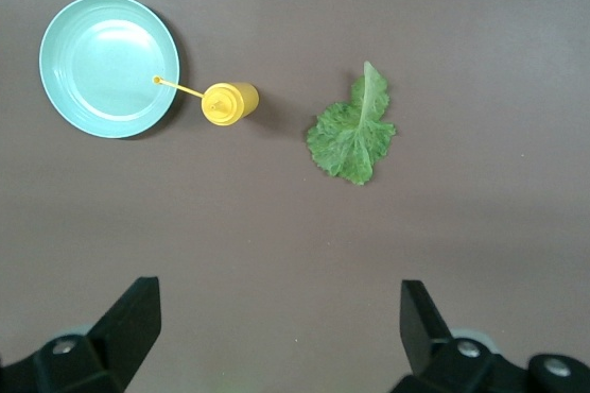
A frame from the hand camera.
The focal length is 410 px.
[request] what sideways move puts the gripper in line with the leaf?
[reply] 2.6 inches right
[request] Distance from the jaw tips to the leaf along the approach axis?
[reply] Roughly 17.0 inches
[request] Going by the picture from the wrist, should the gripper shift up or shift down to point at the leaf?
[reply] Up
